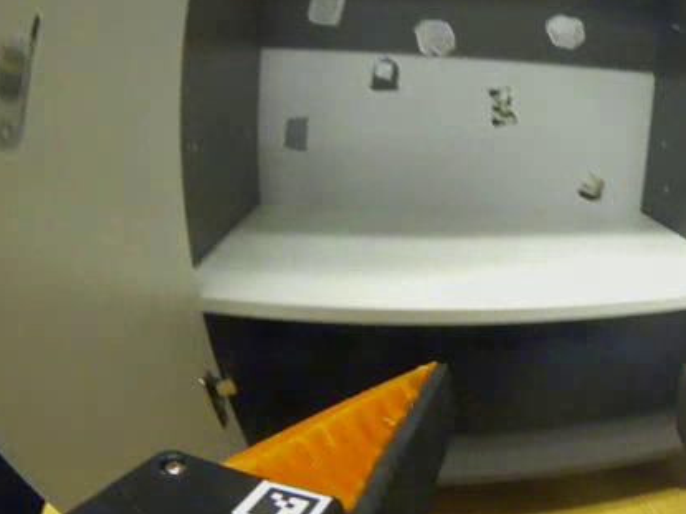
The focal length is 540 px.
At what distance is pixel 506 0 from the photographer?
1.702 ft

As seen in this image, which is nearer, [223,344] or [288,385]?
[223,344]

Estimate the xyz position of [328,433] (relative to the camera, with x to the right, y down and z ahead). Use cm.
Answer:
(-0.8, 4.9, 12.6)

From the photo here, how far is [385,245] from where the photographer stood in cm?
51.1

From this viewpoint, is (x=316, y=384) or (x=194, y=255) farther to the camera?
(x=316, y=384)

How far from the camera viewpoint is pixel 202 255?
459 mm

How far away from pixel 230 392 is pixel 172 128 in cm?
24.0

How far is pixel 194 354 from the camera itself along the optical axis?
0.381 m

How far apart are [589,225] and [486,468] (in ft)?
1.070

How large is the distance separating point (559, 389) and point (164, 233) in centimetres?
43.3

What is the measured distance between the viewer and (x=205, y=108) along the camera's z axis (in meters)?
0.433

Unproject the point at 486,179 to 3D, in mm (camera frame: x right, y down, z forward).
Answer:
(171, -105, 607)

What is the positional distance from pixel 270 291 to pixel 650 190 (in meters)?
0.466

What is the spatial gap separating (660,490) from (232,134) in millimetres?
640

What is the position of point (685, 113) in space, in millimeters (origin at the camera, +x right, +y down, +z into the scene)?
(359, -170, 454)

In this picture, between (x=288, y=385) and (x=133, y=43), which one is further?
(x=288, y=385)

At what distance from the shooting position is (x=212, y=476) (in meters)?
0.098

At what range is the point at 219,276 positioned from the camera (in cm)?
43.1

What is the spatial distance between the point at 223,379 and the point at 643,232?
46.7cm

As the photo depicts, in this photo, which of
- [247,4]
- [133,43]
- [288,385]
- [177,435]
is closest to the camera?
[133,43]

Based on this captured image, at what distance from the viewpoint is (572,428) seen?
0.477 m

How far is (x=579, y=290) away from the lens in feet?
1.300

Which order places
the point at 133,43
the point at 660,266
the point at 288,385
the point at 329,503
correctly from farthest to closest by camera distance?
the point at 288,385, the point at 660,266, the point at 133,43, the point at 329,503
